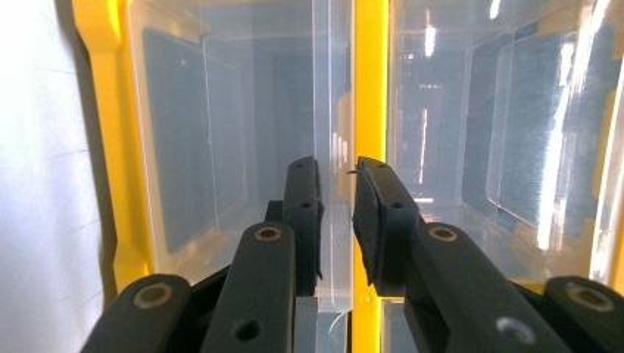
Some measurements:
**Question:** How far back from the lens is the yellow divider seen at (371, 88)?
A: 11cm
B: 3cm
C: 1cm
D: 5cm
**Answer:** A

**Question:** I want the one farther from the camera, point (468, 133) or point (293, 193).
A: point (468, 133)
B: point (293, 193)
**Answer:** A

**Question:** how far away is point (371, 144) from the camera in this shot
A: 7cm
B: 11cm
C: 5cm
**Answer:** B

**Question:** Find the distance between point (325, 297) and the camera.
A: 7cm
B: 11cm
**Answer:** B

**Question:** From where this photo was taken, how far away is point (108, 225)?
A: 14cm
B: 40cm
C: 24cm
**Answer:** A

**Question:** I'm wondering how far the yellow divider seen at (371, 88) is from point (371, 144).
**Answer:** 2cm

